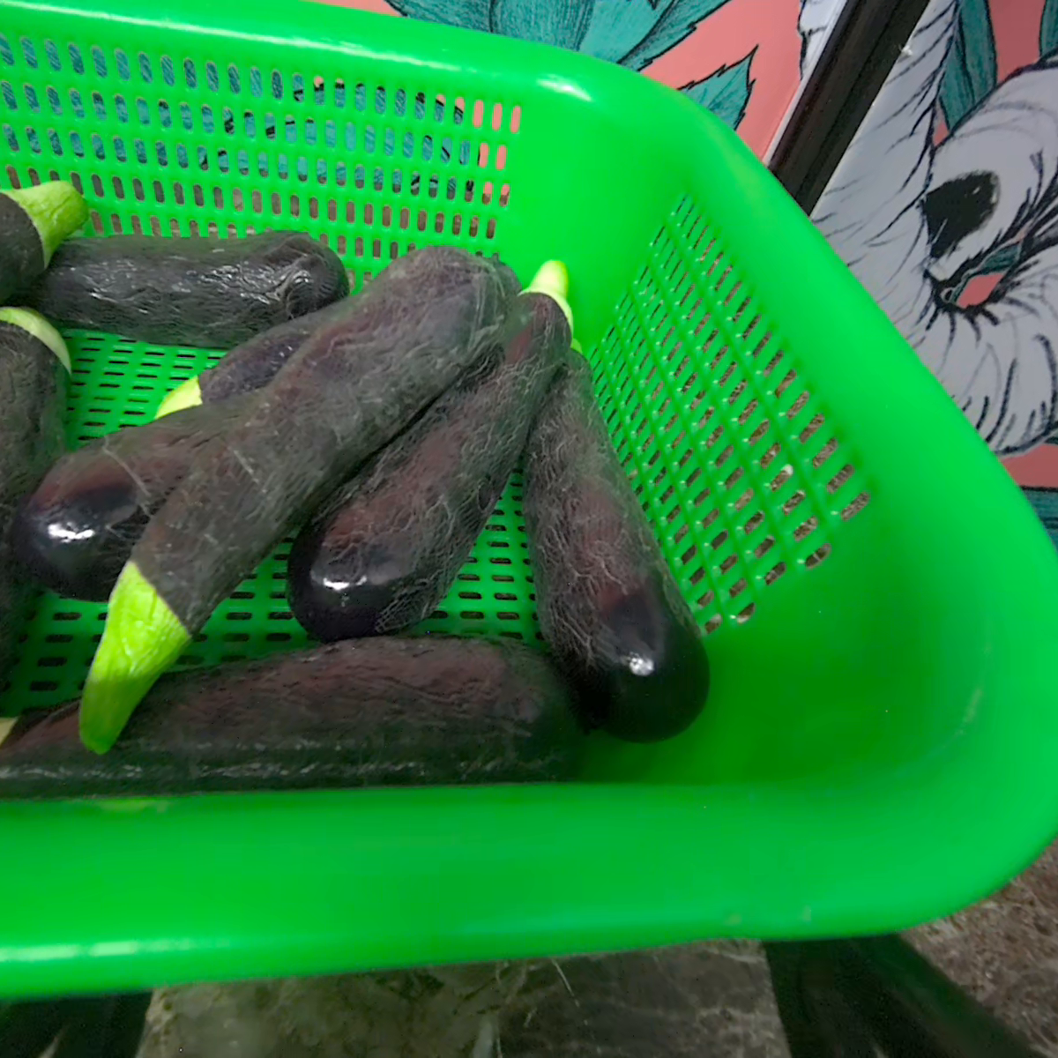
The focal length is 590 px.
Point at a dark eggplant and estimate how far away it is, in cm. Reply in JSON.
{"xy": [617, 622], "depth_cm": 14.2}
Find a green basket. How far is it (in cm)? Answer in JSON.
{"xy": [93, 108], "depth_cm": 21.3}
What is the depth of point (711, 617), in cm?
15.7
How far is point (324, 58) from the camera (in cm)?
21.2
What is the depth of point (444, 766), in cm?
11.5
